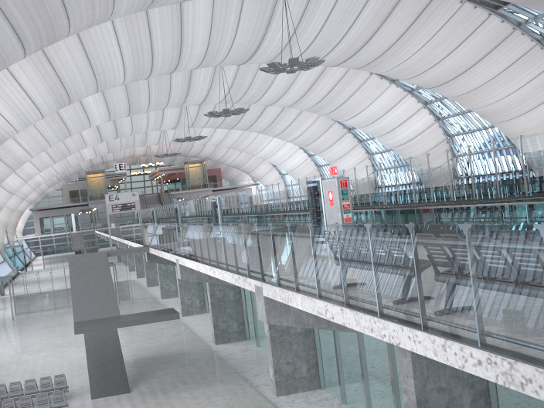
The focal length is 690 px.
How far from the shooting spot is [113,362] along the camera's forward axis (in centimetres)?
2676

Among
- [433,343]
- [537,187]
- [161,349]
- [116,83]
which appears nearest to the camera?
[433,343]

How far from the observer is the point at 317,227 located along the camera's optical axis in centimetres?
930

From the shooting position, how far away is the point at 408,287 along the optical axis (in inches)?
276

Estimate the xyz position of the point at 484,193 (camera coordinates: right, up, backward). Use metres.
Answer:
(4.95, 0.24, -16.44)

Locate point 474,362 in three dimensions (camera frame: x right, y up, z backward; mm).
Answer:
(1736, -1365, -6030)

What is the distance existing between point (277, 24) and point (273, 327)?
27.7m

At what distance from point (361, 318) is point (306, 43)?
4230 centimetres

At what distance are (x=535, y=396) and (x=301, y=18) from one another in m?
42.5

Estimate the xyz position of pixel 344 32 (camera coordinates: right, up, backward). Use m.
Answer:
(4.94, 11.84, -47.65)

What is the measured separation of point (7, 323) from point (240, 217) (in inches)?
911

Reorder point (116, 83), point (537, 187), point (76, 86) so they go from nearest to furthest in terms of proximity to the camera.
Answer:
point (537, 187)
point (76, 86)
point (116, 83)

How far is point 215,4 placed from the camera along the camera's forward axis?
138 feet

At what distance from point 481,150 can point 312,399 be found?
33.4ft

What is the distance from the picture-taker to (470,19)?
47606mm

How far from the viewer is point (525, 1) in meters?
38.8

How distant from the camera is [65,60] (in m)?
41.2

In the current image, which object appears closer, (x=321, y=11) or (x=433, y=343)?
(x=433, y=343)

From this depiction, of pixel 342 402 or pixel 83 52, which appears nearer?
pixel 342 402

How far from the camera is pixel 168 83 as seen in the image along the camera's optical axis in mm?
61649

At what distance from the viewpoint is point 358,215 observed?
1966 cm

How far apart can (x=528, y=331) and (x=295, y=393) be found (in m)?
18.6
